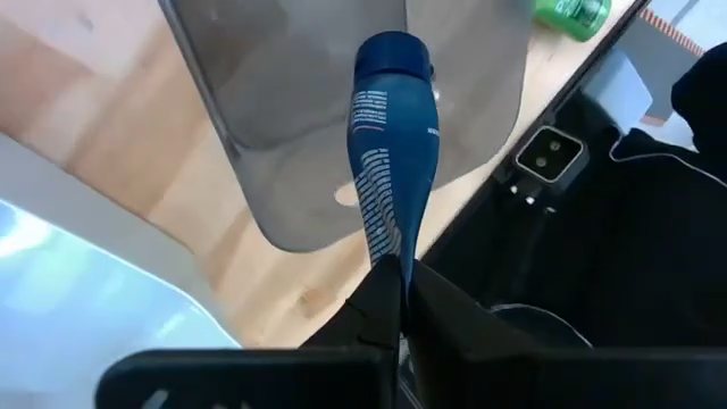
- Not the length, the width: how wide is the slim dark blue tube (mm)?
- 27 millimetres.
- In this picture, how far from the camera is the slim dark blue tube (mm)?
- 111 millimetres.
